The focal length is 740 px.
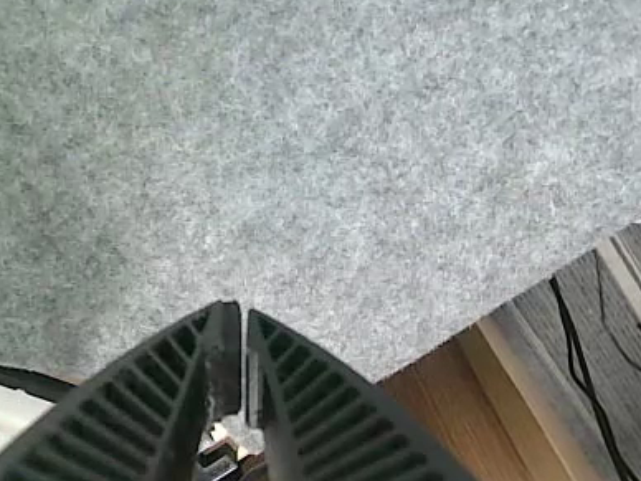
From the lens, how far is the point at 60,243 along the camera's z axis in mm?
234

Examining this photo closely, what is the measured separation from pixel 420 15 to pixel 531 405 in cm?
23.9

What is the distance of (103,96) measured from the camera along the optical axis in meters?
0.22

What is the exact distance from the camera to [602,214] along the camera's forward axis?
9.85 inches

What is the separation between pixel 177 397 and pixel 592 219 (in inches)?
7.20

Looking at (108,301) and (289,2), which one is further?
(108,301)

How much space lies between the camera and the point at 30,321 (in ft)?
0.80

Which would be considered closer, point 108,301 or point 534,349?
point 108,301

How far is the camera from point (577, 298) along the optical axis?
1.13 meters

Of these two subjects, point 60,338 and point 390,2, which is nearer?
point 390,2

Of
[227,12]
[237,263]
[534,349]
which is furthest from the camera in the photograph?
[534,349]

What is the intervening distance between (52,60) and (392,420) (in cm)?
16.0

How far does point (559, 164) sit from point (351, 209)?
6.8 cm

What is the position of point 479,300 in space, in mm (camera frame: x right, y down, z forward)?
(55, 20, 258)

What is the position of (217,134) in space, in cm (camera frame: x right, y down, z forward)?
(-3.2, -3.2, 22.6)

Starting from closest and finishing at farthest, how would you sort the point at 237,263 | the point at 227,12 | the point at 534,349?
1. the point at 227,12
2. the point at 237,263
3. the point at 534,349

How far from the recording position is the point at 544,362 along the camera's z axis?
3.855 ft

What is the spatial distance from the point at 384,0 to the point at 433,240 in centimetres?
7.9

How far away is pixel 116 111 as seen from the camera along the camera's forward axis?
0.722 feet

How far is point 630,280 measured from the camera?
43.77 inches

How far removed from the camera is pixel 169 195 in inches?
9.11

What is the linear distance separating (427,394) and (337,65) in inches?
9.97

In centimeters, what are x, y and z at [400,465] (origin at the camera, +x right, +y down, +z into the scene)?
(1.0, 2.8, 9.5)
